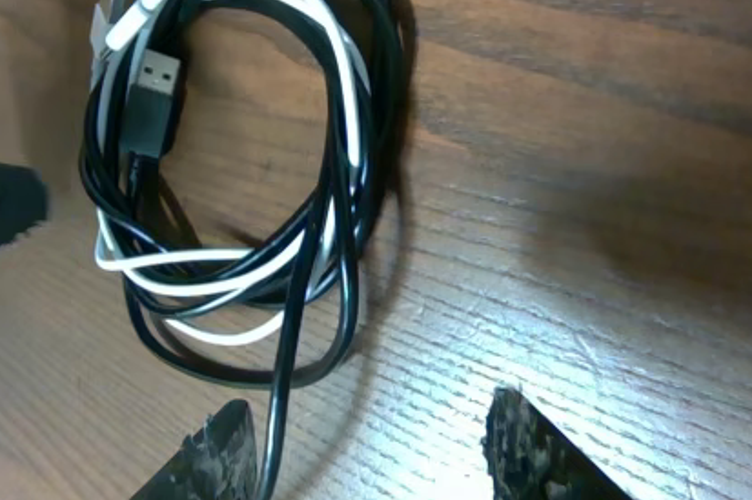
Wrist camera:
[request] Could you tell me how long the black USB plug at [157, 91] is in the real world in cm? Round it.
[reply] 3cm
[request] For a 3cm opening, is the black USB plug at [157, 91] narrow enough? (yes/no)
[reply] yes
